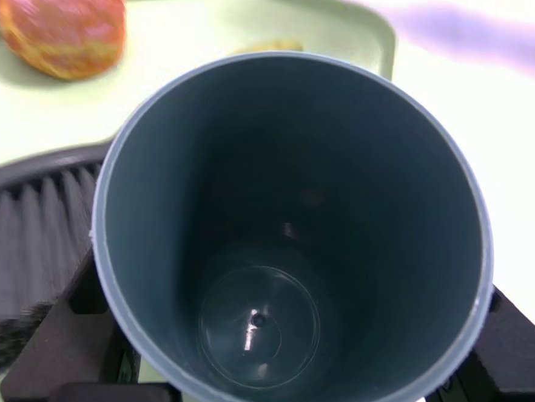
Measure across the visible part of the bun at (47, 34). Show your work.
Physical span ≈ 7.0 cm
Opposite edges: (1, 34), (125, 34)
Span in pixels = 125 - 1 = 124 px
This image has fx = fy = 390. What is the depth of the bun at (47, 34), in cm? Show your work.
Depth = focal length · physical span / span in pixels = 390 · 7.0 / 124 = 22.0 cm
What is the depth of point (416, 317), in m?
0.08
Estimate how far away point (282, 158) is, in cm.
11.6
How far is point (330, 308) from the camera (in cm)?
14.7
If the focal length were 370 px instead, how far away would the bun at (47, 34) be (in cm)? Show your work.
Depth = focal length · physical span / span in pixels = 370 · 7.0 / 124 = 20.9 cm
